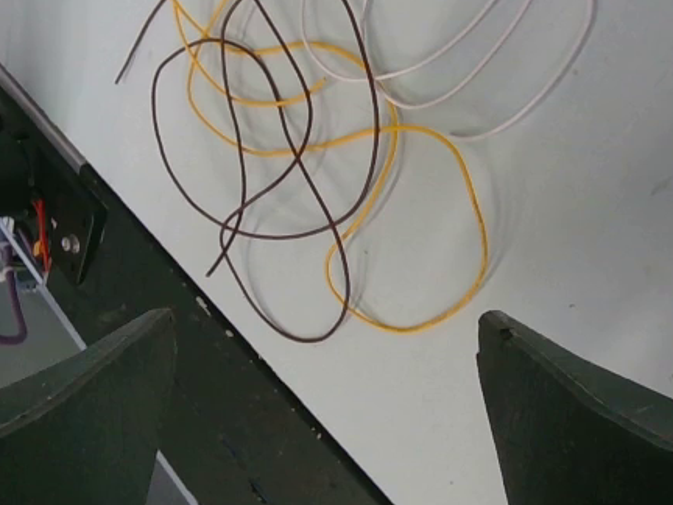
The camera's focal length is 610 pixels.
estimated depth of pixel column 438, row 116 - 24.4 centimetres
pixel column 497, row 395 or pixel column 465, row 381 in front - pixel column 497, row 395
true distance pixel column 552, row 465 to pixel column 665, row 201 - 12.9 centimetres
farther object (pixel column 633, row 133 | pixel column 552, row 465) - pixel column 633, row 133
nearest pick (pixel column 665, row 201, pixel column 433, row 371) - pixel column 665, row 201
